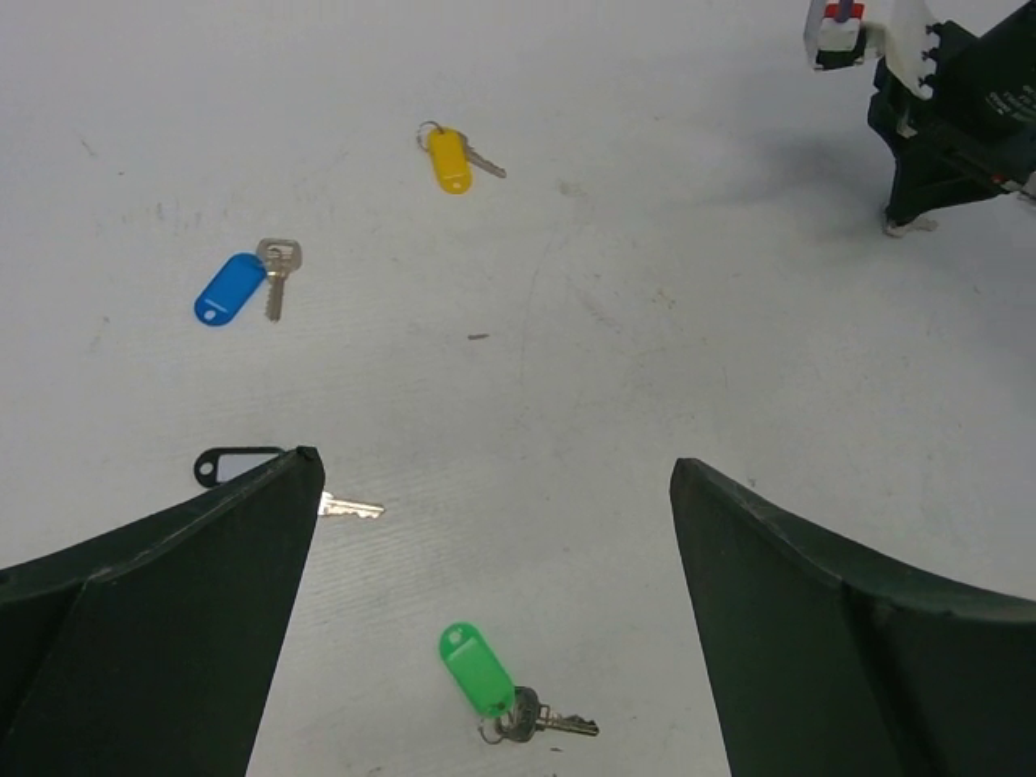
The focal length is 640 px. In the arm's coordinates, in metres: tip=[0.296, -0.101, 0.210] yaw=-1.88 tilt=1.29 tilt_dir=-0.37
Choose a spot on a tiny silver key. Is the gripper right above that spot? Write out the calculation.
Tiny silver key: at (282, 254)
Spot straight below the gripper: (431, 572)
Error right in the image: about -0.098 m
Error up in the image: about 0.176 m
Image right, in the arm's axes = (cos(yaw), sin(yaw)) = (cos(-1.88), sin(-1.88)) = (-0.304, -0.953)
Image up, in the arm's axes = (-sin(yaw), cos(yaw)) = (0.953, -0.304)
Move = error right * image right + error up * image up = -0.098 * (-0.304, -0.953) + 0.176 * (0.953, -0.304) = (0.198, 0.040) m
Goal = tip + move = (0.296, -0.101) + (0.198, 0.040) = (0.494, -0.061) m
Distance to move = sqrt(0.198^2 + 0.040^2) = 0.202 m
Lined up (within 0.02 m)? 0.202 >= 0.02, so no
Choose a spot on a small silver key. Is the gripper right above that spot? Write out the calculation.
Small silver key: at (473, 154)
Spot straight below the gripper: (431, 572)
Error right in the image: about 0.011 m
Error up in the image: about 0.268 m
Image right, in the arm's axes = (cos(yaw), sin(yaw)) = (cos(-1.88), sin(-1.88)) = (-0.304, -0.953)
Image up, in the arm's axes = (-sin(yaw), cos(yaw)) = (0.953, -0.304)
Move = error right * image right + error up * image up = 0.011 * (-0.304, -0.953) + 0.268 * (0.953, -0.304) = (0.252, -0.092) m
Goal = tip + move = (0.296, -0.101) + (0.252, -0.092) = (0.548, -0.193) m
Distance to move = sqrt(0.252^2 + (-0.092)^2) = 0.268 m
Lined up (within 0.02 m)? 0.268 >= 0.02, so no
